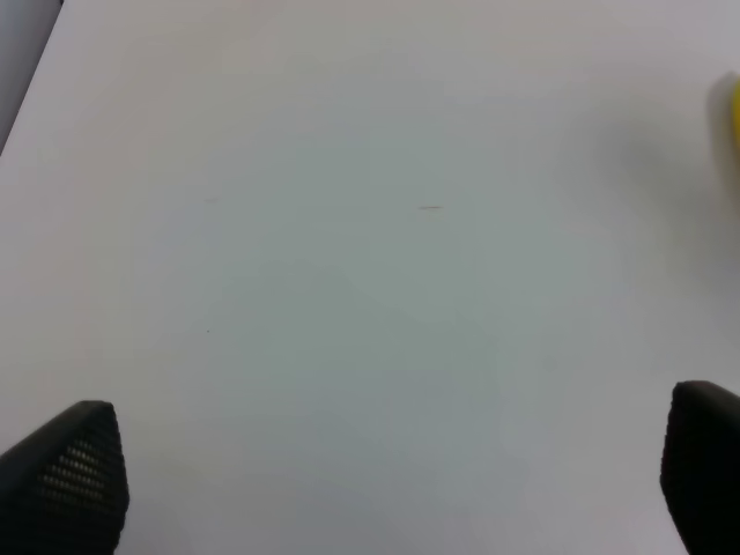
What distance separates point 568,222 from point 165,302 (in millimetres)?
254

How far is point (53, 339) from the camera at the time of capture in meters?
0.413

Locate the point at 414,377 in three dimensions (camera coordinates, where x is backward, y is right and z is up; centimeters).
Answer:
(-39.6, 2.3, -5.5)

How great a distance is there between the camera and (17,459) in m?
0.096

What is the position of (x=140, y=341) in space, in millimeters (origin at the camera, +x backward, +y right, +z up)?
(-411, -135, -36)

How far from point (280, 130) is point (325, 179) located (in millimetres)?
55

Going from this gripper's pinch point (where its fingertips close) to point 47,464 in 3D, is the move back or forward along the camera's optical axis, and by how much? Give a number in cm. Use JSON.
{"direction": "back", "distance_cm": 2.5}

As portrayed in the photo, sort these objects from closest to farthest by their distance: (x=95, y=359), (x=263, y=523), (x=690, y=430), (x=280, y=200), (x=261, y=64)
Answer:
(x=690, y=430) → (x=263, y=523) → (x=95, y=359) → (x=280, y=200) → (x=261, y=64)

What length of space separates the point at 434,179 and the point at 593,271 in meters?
0.118

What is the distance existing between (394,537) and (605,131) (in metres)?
0.306

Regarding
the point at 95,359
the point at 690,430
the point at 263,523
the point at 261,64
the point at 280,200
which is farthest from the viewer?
the point at 261,64

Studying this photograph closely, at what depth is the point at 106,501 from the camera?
0.368 feet

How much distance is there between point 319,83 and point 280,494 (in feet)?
0.972

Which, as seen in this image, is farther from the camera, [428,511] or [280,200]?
[280,200]

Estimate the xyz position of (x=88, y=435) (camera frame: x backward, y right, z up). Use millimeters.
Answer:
(-106, -42, -23)

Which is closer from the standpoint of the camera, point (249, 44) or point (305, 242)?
point (305, 242)

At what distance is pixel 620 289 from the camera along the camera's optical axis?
42.3 centimetres

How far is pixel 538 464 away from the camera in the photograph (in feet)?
1.211

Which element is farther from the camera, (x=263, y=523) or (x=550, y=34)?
(x=550, y=34)

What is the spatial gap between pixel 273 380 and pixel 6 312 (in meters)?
0.168

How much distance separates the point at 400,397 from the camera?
39.0 centimetres

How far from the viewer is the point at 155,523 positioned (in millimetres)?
357

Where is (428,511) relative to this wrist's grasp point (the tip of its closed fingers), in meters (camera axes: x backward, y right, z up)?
(-0.237, 0.024, -0.090)

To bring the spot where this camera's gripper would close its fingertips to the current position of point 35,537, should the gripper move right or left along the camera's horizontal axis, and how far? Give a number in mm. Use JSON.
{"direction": "left", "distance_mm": 47}

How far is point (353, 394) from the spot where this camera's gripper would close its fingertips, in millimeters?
274

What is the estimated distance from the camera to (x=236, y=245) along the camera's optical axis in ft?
1.460

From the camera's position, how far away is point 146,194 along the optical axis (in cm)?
46.7
